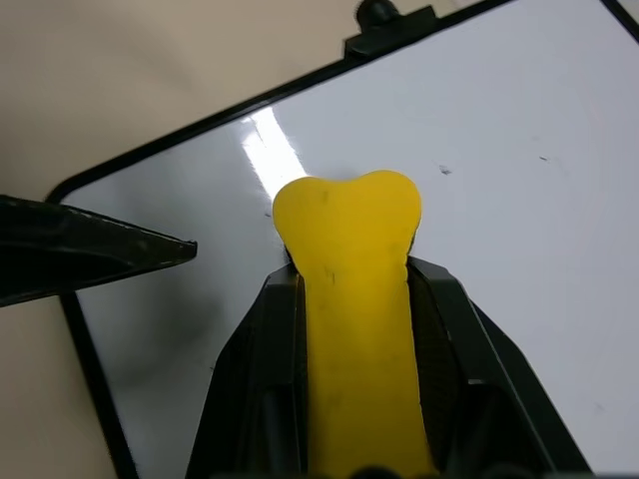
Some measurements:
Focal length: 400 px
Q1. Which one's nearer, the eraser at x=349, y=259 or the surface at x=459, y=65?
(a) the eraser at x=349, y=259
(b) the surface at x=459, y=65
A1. a

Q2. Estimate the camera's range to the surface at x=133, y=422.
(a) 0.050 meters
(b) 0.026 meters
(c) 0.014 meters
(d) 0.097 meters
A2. d

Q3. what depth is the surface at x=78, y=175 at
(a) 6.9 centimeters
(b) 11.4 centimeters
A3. b

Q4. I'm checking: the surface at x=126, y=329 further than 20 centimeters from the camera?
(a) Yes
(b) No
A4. b

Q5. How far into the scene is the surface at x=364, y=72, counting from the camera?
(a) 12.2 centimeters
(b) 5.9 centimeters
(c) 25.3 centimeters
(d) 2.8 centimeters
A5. a

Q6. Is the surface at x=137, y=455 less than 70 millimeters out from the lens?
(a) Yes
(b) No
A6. b

